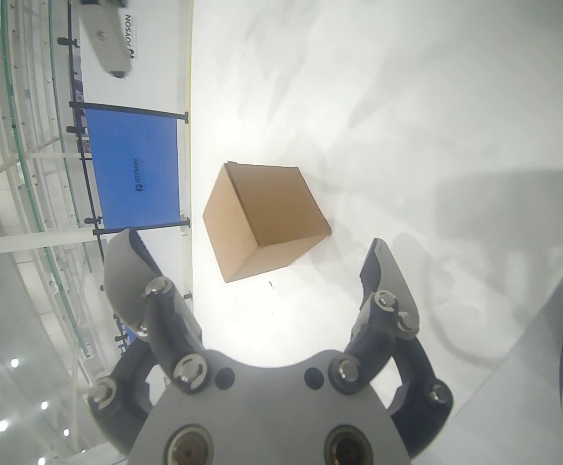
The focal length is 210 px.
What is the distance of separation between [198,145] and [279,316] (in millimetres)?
400

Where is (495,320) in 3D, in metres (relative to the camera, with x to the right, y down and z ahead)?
(0.120, 0.048, 0.105)

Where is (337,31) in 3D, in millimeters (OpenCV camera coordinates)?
(51, -163, 161)

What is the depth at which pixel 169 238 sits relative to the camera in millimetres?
3305

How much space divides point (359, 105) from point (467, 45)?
0.227ft

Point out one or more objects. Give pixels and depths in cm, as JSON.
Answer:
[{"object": "carton", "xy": [264, 220], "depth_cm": 15.8}]

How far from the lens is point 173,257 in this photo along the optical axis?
11.443ft

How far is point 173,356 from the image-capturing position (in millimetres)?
66

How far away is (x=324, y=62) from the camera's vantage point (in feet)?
0.58

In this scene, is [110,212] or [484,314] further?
[110,212]

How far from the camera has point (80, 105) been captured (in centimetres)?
206.5

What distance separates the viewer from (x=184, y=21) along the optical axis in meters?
2.29

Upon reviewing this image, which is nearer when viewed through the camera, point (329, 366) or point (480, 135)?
point (329, 366)

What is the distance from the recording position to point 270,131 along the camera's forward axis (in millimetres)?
250

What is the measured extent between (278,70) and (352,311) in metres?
0.26

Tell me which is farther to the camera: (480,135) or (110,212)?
(110,212)

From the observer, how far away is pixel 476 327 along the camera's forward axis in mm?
112

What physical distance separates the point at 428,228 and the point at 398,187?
0.108 ft
